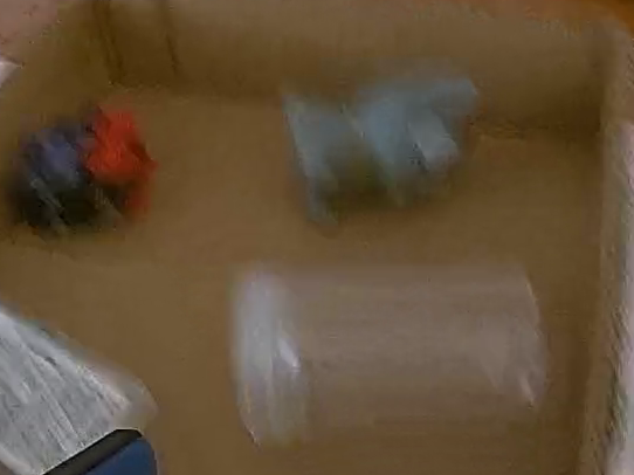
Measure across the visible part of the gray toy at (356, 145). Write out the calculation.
True size ≈ 6.8 cm
Edge pixels: (294, 158), (466, 124)
Size in the image = √((466 - 294)² + (158 - 124)²) = 175 px
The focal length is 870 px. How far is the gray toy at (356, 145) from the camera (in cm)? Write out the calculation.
Distance = focal length · true size / size in the image = 870 · 6.8 / 175 = 33.8 cm
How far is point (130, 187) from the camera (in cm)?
33.9
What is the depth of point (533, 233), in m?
0.35
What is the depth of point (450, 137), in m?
0.33
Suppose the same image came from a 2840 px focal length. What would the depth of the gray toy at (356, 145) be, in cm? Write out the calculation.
Distance = focal length · true size / size in the image = 2840 · 6.8 / 175 = 110.4 cm
